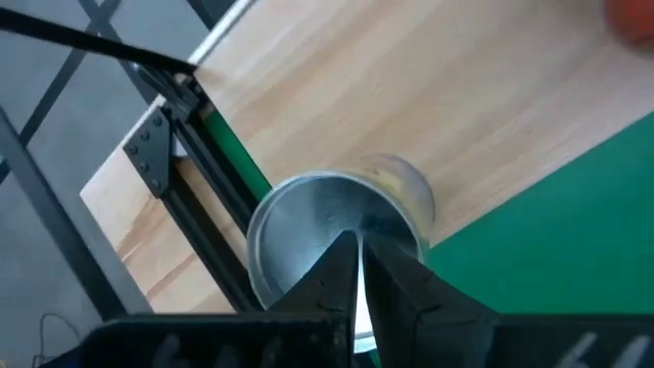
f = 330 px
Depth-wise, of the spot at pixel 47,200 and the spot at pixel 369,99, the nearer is the spot at pixel 369,99.
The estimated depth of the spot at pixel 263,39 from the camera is 0.205 meters.
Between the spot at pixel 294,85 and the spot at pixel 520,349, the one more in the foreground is the spot at pixel 520,349.
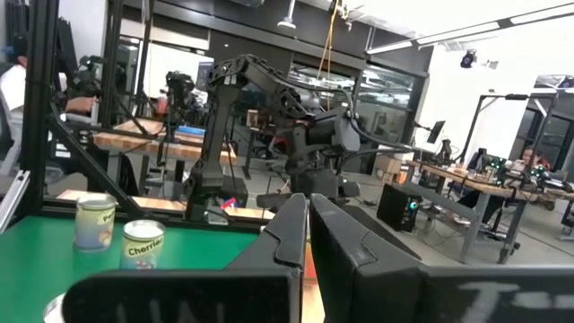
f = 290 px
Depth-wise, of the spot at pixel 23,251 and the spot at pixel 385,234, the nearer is the spot at pixel 23,251.
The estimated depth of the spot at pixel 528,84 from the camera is 3.685 meters.
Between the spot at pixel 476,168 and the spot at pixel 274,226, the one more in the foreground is the spot at pixel 274,226.
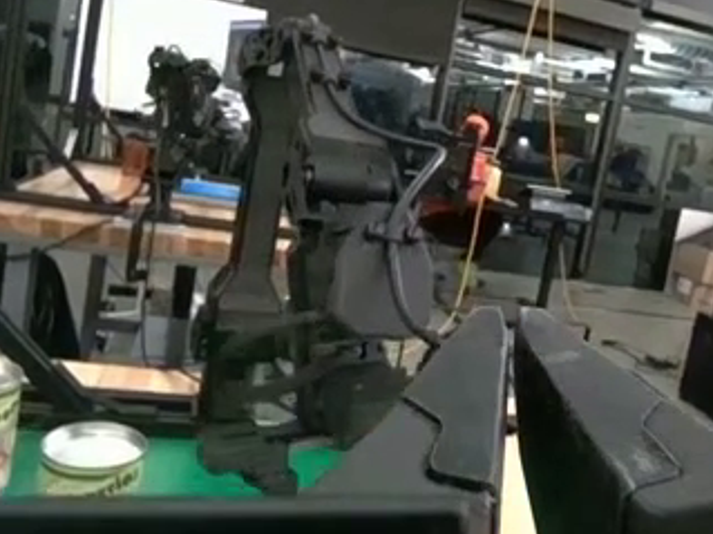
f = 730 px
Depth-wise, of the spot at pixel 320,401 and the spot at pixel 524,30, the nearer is the spot at pixel 320,401.
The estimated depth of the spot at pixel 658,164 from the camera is 4.944 meters.
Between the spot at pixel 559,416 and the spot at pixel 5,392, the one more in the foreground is the spot at pixel 559,416.
